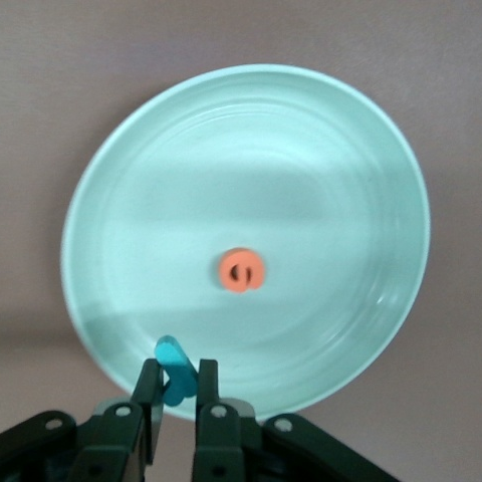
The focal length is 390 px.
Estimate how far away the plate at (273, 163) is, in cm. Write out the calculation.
Real span ~ 19.5 cm
Edges: (72, 200), (423, 272)
Span in pixels = sqrt((423 - 72)**2 + (272 - 200)**2) = 358 px
Depth = focal length * real span / span in pixels = 390 * 19.5 / 358 = 21.2 cm
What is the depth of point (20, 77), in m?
0.183
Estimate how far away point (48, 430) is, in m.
0.106
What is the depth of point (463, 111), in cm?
22.6
